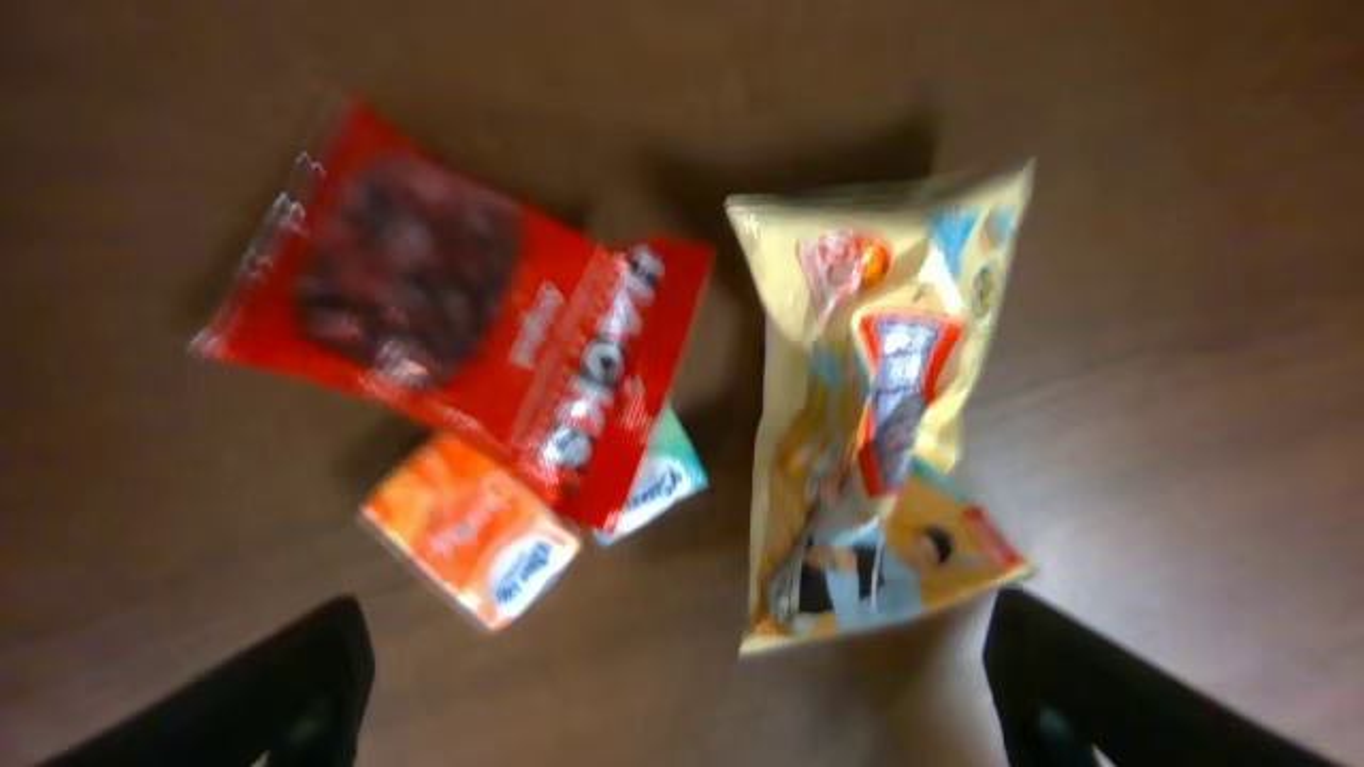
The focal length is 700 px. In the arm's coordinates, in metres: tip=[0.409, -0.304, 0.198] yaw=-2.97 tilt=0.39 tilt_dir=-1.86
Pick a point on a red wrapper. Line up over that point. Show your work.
Red wrapper: pixel (423, 297)
Going straight down, the gripper lands at: (600, 423)
Offset right in the image ≈ -0.065 m
Offset up in the image ≈ 0.048 m
Image right, in the arm's axes = (cos(yaw), sin(yaw)) = (cos(-2.97), sin(-2.97)) = (-0.985, -0.171)
Image up, in the arm's axes = (-sin(yaw), cos(yaw)) = (0.171, -0.985)
Move = offset right × image right + offset up × image up = -0.065 × (-0.985, -0.171) + 0.048 × (0.171, -0.985) = (0.072, -0.036) m
New position = tip + move = (0.409, -0.304) + (0.072, -0.036) = (0.481, -0.340) m
Distance to move = √(0.072² + (-0.036)²) = 0.080 m
Already lined up (within 0.02 m)? 0.080 ≥ 0.02, so no
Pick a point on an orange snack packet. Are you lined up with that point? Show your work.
Orange snack packet: pixel (452, 510)
Going straight down, the gripper lands at: (600, 423)
Offset right in the image ≈ -0.058 m
Offset up in the image ≈ -0.038 m
Image right, in the arm's axes = (cos(yaw), sin(yaw)) = (cos(-2.97), sin(-2.97)) = (-0.985, -0.171)
Image up, in the arm's axes = (-sin(yaw), cos(yaw)) = (0.171, -0.985)
Move = offset right × image right + offset up × image up = -0.058 × (-0.985, -0.171) + (-0.038) × (0.171, -0.985) = (0.051, 0.047) m
New position = tip + move = (0.409, -0.304) + (0.051, 0.047) = (0.460, -0.257) m
Distance to move = √(0.051² + 0.047²) = 0.069 m
Lined up (within 0.02 m)? 0.069 ≥ 0.02, so no
